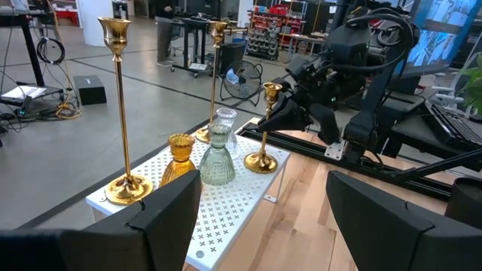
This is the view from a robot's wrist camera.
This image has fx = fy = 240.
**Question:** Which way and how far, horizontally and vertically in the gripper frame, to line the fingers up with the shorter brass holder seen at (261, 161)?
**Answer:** right: 2.5cm; down: 15.3cm

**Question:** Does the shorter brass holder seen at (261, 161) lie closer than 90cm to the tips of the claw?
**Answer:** yes

